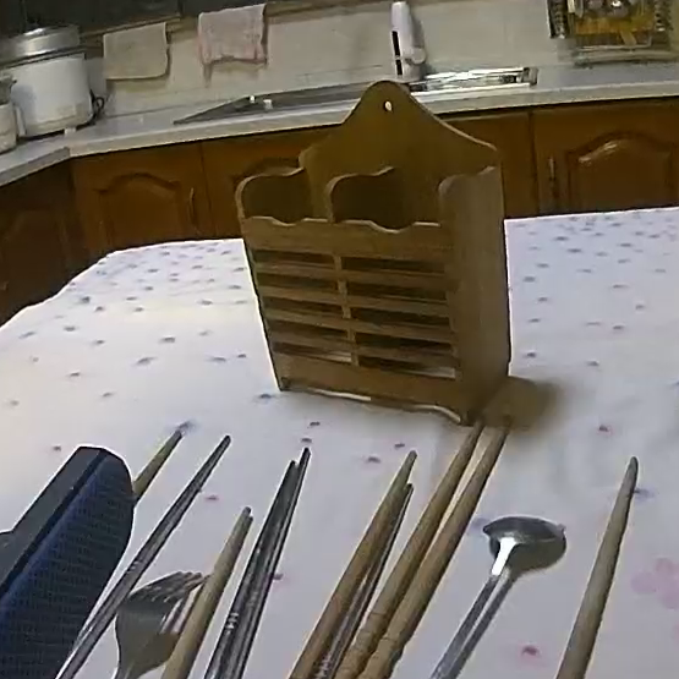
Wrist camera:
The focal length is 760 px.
**Question:** width of the wooden utensil holder? Answer in mm.
**Answer:** 153

**Question:** Along the viewing direction, how far away is the metal fork at 151,615? Answer in mm.
**Answer:** 275

